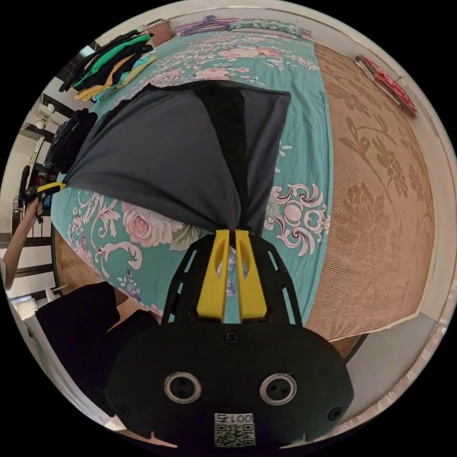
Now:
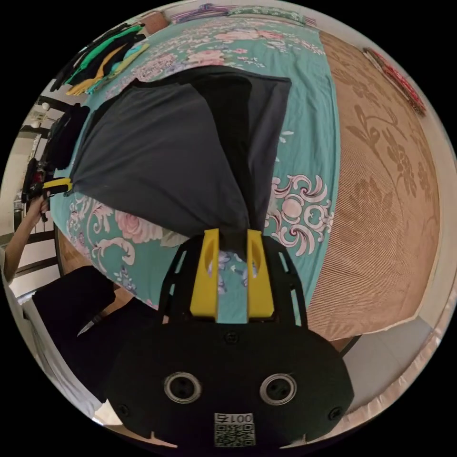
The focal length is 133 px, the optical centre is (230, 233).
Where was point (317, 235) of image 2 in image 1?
[316, 237]
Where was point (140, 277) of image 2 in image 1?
[146, 282]
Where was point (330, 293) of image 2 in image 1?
[332, 291]
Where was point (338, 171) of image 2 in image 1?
[332, 179]
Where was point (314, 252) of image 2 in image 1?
[315, 252]
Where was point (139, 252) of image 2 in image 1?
[147, 255]
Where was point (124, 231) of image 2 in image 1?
[131, 235]
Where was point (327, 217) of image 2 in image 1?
[324, 220]
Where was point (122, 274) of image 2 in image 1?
[126, 279]
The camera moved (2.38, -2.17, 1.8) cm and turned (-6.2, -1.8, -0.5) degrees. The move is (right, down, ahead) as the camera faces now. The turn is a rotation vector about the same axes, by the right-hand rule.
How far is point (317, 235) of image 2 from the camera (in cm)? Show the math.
In image 1: (316, 237)
Lens distortion: too large to triangulate
Estimated depth ~ 22.3 cm
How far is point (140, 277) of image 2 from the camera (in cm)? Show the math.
In image 1: (146, 282)
Lens distortion: too large to triangulate
Estimated depth ~ 26.2 cm
